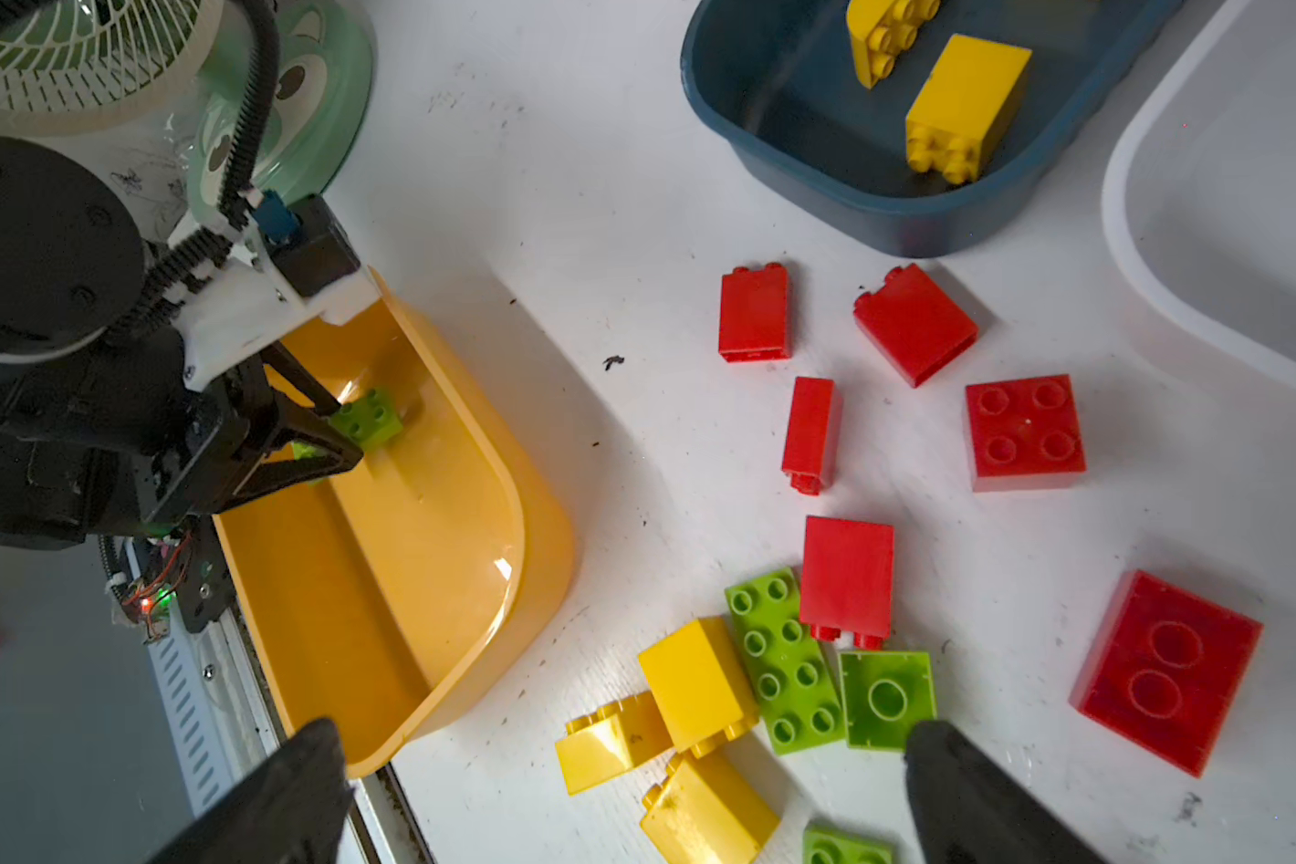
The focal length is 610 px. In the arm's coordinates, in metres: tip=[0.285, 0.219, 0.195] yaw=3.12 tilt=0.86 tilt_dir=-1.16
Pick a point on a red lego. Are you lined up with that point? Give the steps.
Red lego: pixel (1170, 653)
Where the gripper would land if lowered straight down: (806, 664)
Gap right in the image ≈ 0.115 m
Gap up in the image ≈ 0.007 m
Image right, in the arm's axes = (cos(yaw), sin(yaw)) = (cos(3.12), sin(3.12)) = (-1.000, 0.022)
Image up, in the arm's axes = (-sin(yaw), cos(yaw)) = (-0.022, -1.000)
Move = gap right × image right + gap up × image up = 0.115 × (-1.000, 0.022) + 0.007 × (-0.022, -1.000) = (-0.115, -0.004) m
New position = tip + move = (0.285, 0.219) + (-0.115, -0.004) = (0.170, 0.215) m
Distance to move = √((-0.115)² + (-0.004)²) = 0.115 m
Lined up (within 0.02 m)? 0.115 ≥ 0.02, so no
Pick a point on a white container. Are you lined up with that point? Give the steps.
White container: pixel (1292, 197)
Where the gripper would land if lowered straight down: (806, 664)
Gap right in the image ≈ 0.182 m
Gap up in the image ≈ 0.153 m
Image right, in the arm's axes = (cos(yaw), sin(yaw)) = (cos(3.12), sin(3.12)) = (-1.000, 0.022)
Image up, in the arm's axes = (-sin(yaw), cos(yaw)) = (-0.022, -1.000)
Move = gap right × image right + gap up × image up = 0.182 × (-1.000, 0.022) + 0.153 × (-0.022, -1.000) = (-0.185, -0.149) m
New position = tip + move = (0.285, 0.219) + (-0.185, -0.149) = (0.100, 0.070) m
Distance to move = √((-0.185)² + (-0.149)²) = 0.238 m
Lined up (within 0.02 m)? 0.238 ≥ 0.02, so no
